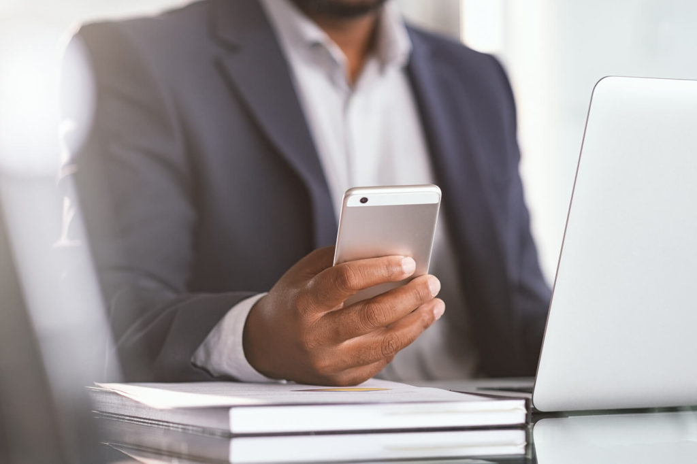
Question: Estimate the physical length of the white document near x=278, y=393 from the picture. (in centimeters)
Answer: Approximately 23.1 centimeters.

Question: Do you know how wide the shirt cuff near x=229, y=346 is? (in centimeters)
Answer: Approximately 6.8 centimeters.

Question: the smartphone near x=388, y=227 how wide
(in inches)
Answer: Approximately 2.9 inches.

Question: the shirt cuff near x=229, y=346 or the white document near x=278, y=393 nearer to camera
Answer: The white document.

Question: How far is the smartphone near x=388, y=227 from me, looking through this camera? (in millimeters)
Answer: Approximately 698 millimeters.

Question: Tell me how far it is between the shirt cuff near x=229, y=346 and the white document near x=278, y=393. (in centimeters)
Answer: Approximately 19.8 centimeters.

